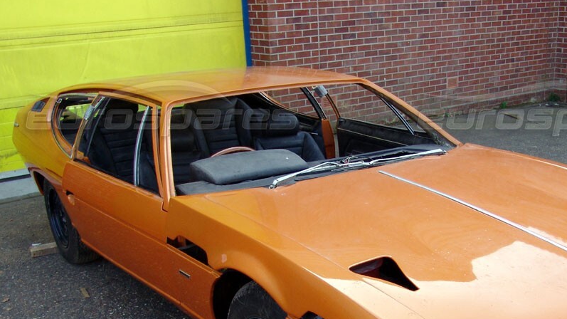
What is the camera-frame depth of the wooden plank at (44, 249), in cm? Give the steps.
Edge pixels: (29, 251), (56, 248)
Physical span across the view: about 20.0 cm
Apparent span = sqrt((56 - 29)^2 + (251 - 248)^2) = 27 px
Focal length: about 690 px
Depth = focal length * physical span / apparent span = 690 * 20.0 / 27 = 511.1 cm
